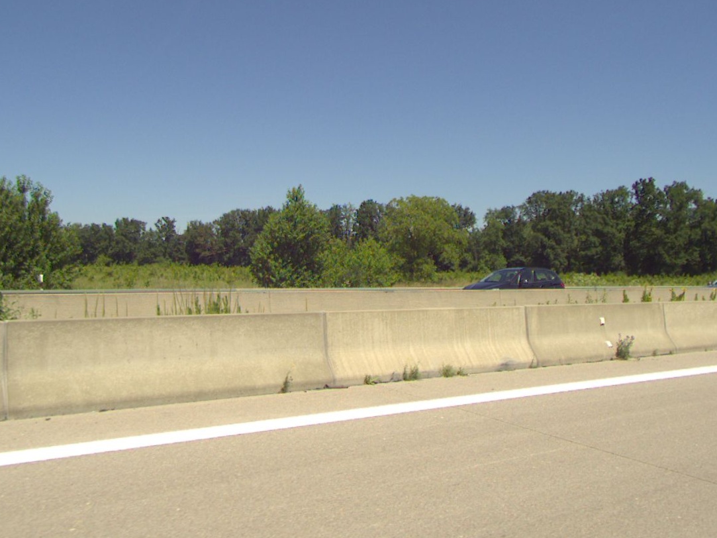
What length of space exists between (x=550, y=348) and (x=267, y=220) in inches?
1000

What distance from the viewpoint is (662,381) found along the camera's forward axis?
8579mm

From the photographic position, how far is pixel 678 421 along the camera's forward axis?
6413mm

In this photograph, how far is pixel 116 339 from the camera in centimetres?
620

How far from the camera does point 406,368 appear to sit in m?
8.24

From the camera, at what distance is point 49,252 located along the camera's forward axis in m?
28.3

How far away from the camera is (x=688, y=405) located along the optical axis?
23.8 feet

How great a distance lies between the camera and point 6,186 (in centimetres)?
2654

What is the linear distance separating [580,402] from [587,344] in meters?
3.62

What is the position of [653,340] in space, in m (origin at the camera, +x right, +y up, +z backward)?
(4.87, -1.13, -11.61)

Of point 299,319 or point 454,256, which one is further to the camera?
point 454,256

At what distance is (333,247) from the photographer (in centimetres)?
3860

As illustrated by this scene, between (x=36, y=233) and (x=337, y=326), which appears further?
(x=36, y=233)

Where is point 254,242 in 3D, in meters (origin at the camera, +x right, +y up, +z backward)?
(-5.59, 1.38, -34.48)

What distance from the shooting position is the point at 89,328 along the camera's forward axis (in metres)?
6.06

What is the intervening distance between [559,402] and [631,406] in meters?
0.71

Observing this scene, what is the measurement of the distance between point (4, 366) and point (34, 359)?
0.87ft

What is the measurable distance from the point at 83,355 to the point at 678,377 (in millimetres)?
7148

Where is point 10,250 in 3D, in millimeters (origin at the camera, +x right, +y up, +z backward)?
(-15185, 758, -26864)

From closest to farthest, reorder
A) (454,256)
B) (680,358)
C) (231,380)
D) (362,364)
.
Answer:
1. (231,380)
2. (362,364)
3. (680,358)
4. (454,256)

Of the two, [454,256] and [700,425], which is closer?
[700,425]

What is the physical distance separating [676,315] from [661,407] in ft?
19.2

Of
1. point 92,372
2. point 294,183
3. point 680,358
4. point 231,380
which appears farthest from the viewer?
point 294,183
